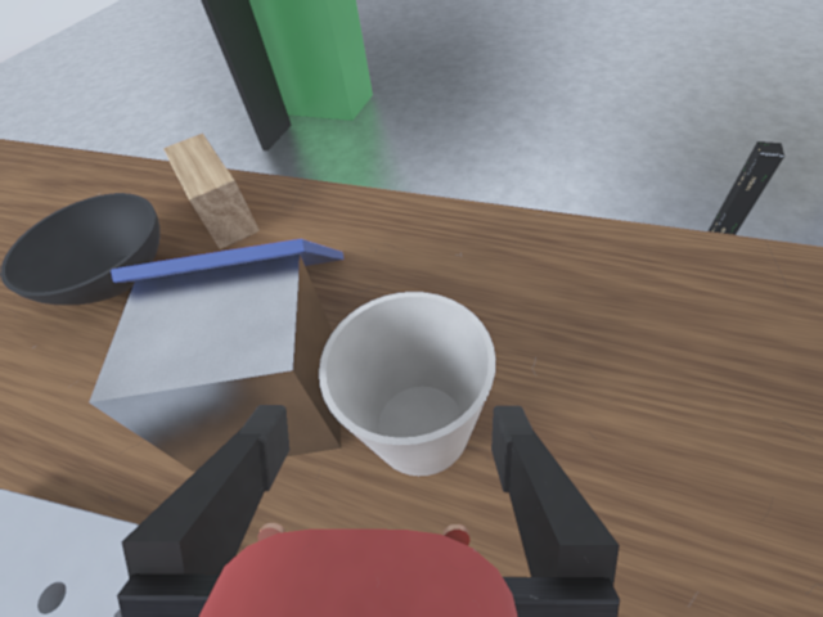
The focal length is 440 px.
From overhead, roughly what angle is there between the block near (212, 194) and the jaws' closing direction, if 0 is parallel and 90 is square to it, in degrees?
~57 degrees.

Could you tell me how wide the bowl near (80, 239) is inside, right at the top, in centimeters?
~11 cm.

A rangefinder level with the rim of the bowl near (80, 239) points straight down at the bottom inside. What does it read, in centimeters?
~4 cm.

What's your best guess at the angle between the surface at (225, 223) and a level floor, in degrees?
~90 degrees.

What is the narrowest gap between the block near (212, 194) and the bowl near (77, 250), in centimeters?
~3 cm.

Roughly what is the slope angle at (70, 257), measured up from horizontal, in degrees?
~45 degrees.

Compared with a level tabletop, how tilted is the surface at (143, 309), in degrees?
~0 degrees.

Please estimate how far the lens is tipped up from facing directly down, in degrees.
~39 degrees.

